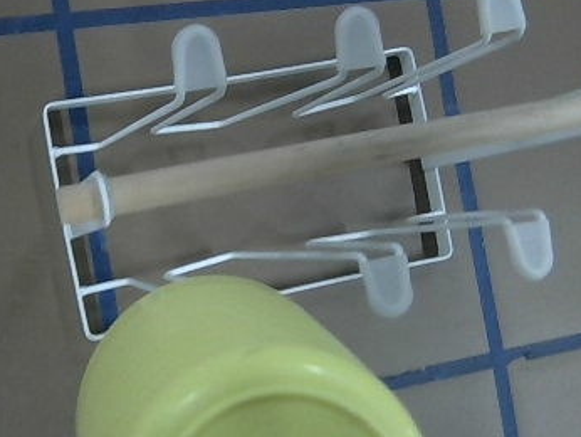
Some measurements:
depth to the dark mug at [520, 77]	dark mug not visible
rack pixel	[282, 180]
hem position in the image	hem not found
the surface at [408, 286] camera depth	32 cm
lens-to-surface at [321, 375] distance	14 cm
